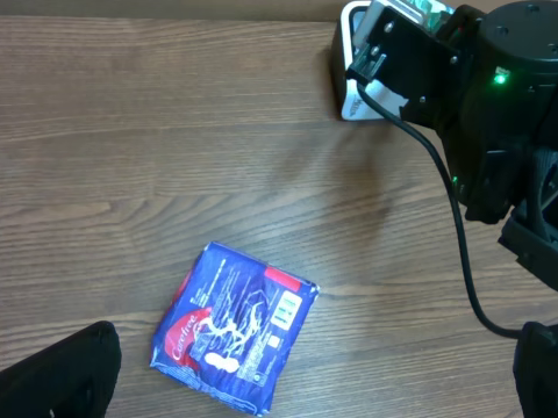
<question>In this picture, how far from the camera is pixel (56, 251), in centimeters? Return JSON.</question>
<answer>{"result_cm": 41.2}</answer>
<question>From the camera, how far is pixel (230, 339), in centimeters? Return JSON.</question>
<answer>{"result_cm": 34.2}</answer>
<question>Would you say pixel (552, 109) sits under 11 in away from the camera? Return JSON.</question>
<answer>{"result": true}</answer>
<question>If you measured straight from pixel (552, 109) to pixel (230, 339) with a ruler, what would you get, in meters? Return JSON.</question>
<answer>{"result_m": 0.296}</answer>
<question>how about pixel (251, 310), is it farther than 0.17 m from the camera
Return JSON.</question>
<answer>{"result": true}</answer>
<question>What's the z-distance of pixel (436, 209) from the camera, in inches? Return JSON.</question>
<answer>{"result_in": 18.5}</answer>
